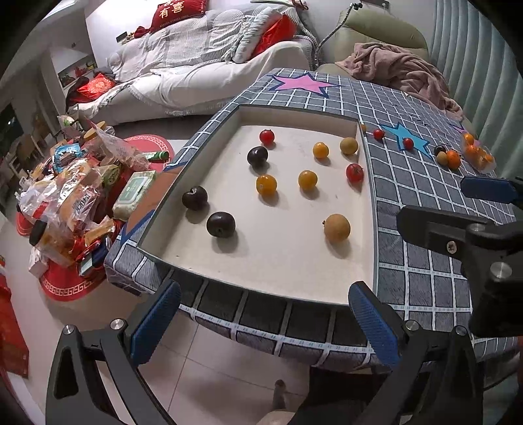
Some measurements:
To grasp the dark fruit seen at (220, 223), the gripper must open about 28 mm.
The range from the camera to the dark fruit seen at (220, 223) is 184 mm.
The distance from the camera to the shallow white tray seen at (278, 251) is 188 mm.
